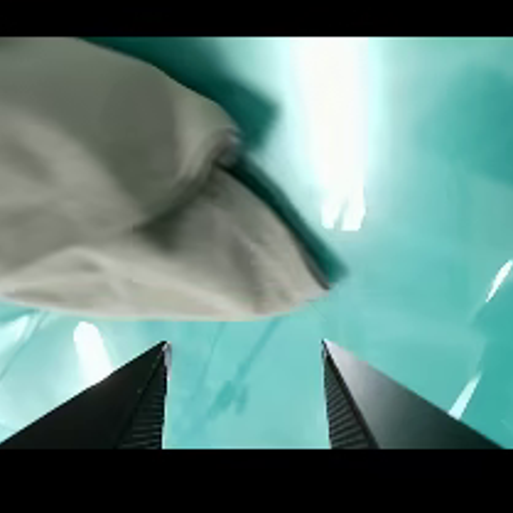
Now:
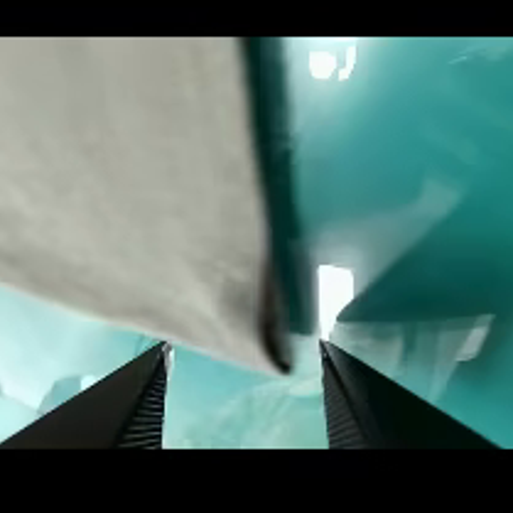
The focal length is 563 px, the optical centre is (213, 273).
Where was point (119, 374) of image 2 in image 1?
on the gripper
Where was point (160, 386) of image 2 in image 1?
on the gripper
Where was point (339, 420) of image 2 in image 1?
on the gripper
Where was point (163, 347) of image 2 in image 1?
on the gripper
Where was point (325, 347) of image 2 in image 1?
on the gripper
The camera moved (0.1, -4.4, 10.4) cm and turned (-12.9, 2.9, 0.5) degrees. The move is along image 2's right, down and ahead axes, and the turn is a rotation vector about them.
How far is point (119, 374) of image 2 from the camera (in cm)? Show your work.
Same point in image 1: it moves with the camera, so can't triangulate
Depth ~ 14.0 cm
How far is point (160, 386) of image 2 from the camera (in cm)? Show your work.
Same point in image 1: it moves with the camera, so can't triangulate
Depth ~ 15.3 cm
